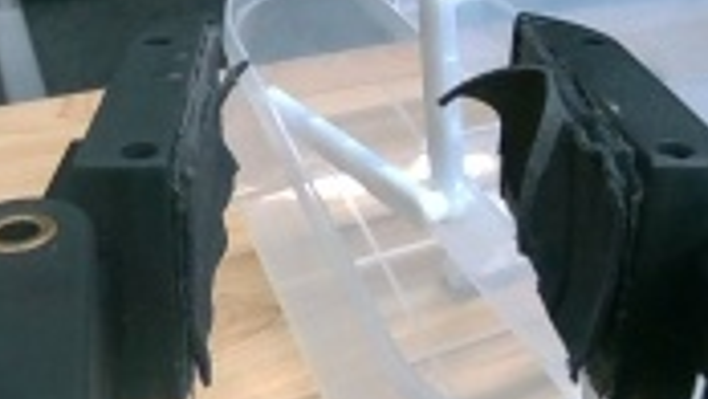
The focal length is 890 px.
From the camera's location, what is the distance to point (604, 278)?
86 millimetres

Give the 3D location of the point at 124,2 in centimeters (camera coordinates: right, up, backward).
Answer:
(-48.9, 41.9, -182.2)

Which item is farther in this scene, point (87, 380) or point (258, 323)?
point (258, 323)

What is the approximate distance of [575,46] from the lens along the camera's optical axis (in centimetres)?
10.3

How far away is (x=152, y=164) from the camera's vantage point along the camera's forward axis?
78mm

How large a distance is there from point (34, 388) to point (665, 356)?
0.06m

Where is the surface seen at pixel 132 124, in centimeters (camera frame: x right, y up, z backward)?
(-2.2, 0.7, -8.4)

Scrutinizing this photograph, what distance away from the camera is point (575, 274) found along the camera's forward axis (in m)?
0.09

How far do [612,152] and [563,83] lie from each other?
0.046 feet

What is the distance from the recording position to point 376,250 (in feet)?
1.38

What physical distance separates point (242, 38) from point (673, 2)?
0.497 ft

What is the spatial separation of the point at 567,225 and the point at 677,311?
13mm

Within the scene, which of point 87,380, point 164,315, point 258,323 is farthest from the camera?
point 258,323

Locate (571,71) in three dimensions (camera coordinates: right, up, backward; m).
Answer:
(0.024, 0.014, -0.098)

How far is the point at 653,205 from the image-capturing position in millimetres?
81

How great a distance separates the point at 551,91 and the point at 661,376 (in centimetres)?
3.1

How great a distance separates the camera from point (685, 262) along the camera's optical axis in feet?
0.27

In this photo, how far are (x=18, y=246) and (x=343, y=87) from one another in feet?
0.89

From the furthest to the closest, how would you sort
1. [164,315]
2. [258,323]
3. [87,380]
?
[258,323], [164,315], [87,380]

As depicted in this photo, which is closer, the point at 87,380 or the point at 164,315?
the point at 87,380

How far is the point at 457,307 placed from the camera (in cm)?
40.5

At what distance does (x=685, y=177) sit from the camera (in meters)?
0.08
